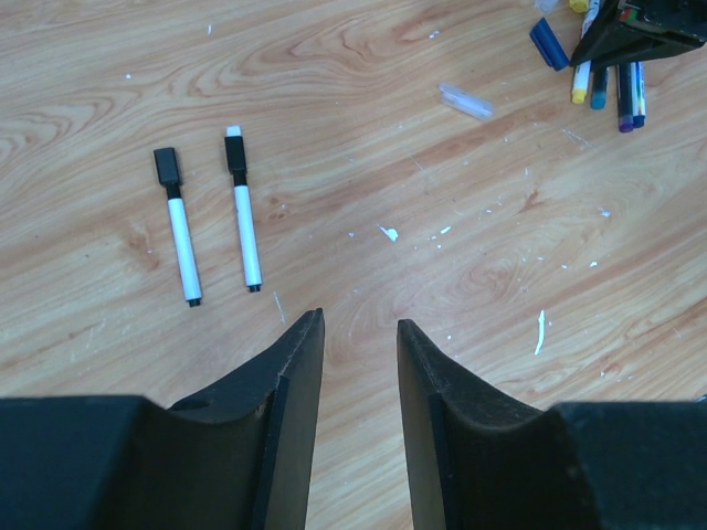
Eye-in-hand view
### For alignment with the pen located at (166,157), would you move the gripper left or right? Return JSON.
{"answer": "left"}

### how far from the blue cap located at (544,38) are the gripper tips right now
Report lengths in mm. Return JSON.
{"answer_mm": 310}

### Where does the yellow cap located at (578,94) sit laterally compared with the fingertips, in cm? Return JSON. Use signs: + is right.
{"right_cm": 16.9}

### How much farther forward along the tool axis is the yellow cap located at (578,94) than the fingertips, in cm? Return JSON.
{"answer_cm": 24.8}

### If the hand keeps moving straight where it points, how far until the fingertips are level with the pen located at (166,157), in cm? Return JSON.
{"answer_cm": 14.7}

